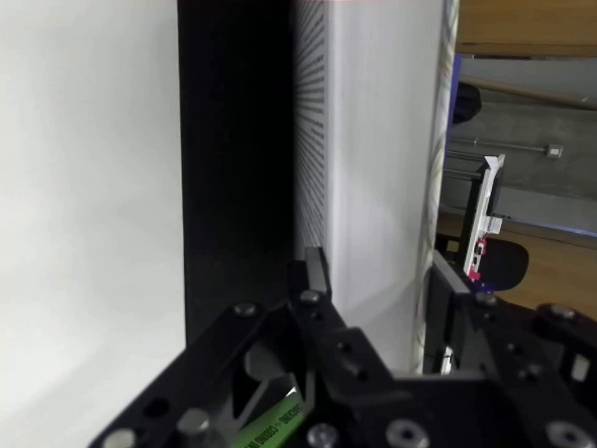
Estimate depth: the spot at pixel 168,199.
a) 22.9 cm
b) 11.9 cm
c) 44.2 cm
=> a
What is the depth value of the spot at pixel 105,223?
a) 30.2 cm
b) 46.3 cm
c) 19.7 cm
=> c
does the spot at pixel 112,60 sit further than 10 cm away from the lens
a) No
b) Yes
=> b
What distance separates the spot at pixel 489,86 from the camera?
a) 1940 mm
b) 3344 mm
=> b
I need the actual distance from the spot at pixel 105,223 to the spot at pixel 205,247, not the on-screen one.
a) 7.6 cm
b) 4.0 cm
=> a
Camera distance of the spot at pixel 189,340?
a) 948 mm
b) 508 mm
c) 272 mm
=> c
